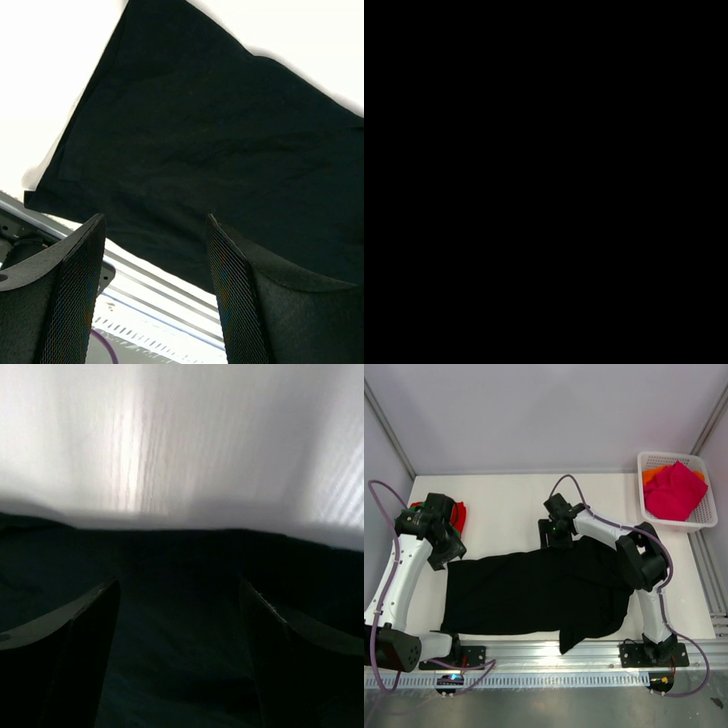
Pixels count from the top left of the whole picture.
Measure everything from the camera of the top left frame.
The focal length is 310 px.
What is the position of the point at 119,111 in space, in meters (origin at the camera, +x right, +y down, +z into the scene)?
(-0.062, -0.069, 0.297)

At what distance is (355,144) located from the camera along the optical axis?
1.099 feet

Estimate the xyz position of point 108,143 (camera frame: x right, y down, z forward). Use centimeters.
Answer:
(-7.6, -4.0, 31.1)

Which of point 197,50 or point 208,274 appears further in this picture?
point 208,274

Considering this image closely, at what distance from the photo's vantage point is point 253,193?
35.8cm

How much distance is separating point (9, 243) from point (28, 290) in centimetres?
35.6

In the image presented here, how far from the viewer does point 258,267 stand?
0.280 ft

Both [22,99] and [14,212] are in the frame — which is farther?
[14,212]

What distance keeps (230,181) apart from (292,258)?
150 millimetres

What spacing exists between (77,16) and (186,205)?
8.73 inches

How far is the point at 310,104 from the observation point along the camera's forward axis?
1.011 ft

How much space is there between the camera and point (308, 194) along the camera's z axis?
365 millimetres

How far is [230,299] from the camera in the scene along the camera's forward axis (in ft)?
0.351

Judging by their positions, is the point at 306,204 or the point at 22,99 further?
the point at 306,204

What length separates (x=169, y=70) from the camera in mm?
285

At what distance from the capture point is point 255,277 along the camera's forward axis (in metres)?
0.082

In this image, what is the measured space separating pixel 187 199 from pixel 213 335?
0.254 metres
